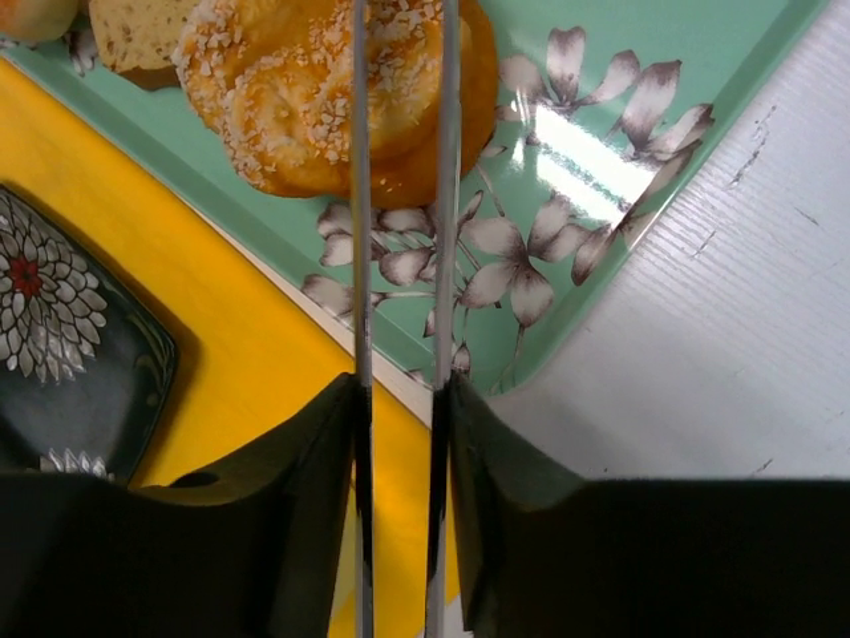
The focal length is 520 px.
the bread slice at pixel (137, 33) side-to-side offset:
left by 0.144 m
the tray at pixel (620, 93) range from camera:
0.222 m
the tray at pixel (620, 93) lateral offset:
right by 0.089 m
fingertip plane to the bread slice at pixel (137, 33):
0.202 m
